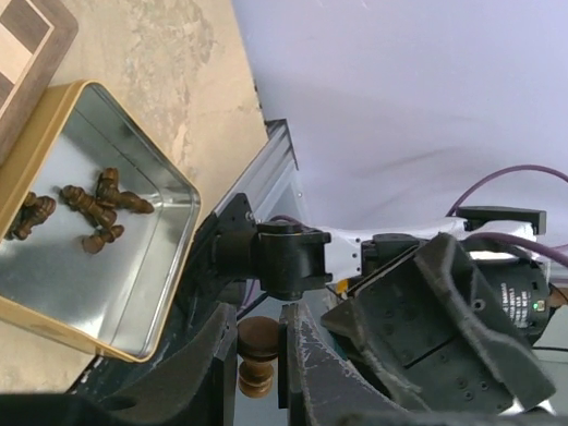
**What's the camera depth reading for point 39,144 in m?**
0.331 metres

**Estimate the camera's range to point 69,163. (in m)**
0.407 metres

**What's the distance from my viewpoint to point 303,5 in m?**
0.689 metres

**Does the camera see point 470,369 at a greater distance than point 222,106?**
no

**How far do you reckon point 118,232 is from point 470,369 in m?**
0.336 metres

